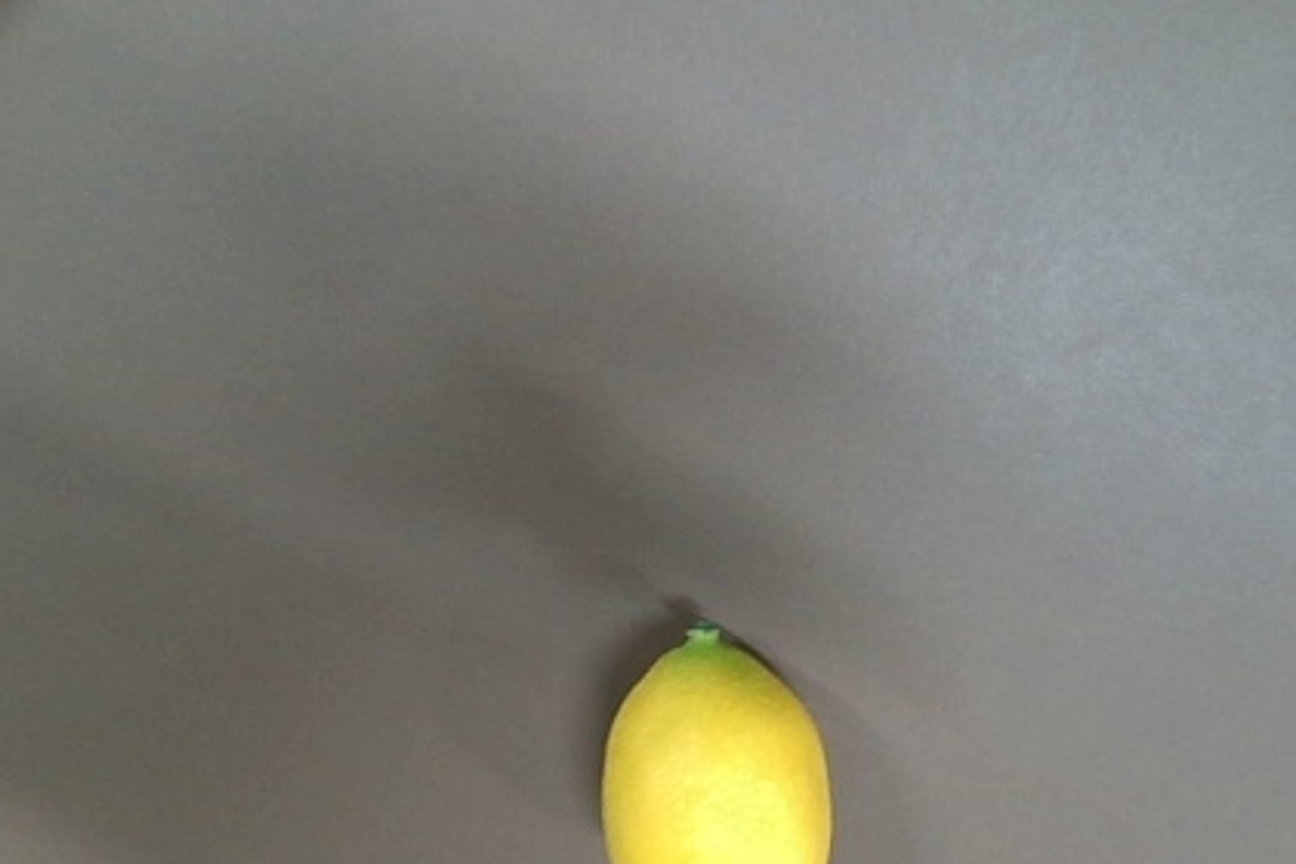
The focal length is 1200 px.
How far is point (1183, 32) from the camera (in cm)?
29.3
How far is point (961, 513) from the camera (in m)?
0.331
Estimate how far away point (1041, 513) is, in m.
0.328
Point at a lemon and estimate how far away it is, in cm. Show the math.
Pixel: (714, 785)
Opposite edges: (603, 793), (828, 793)
Span in pixels = 828 - 603 = 225 px
Actual span ≈ 5.9 cm
Distance = focal length · actual span / span in pixels = 1200 · 5.9 / 225 = 31.5 cm
